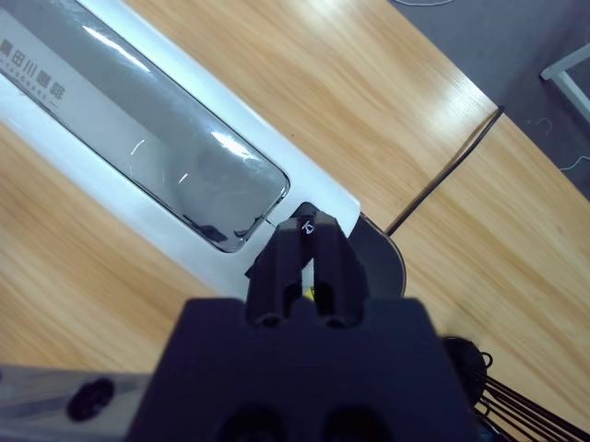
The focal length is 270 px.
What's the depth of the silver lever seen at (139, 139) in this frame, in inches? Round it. I'd estimate 5 inches.
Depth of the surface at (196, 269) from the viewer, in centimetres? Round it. It's roughly 14 centimetres from the lens.
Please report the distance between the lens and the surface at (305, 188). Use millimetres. Approximately 140 millimetres.
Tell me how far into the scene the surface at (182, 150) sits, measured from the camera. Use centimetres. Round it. Approximately 13 centimetres.
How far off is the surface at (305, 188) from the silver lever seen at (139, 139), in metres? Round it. It comes to 0.08 metres.
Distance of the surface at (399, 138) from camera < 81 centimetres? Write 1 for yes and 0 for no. 1
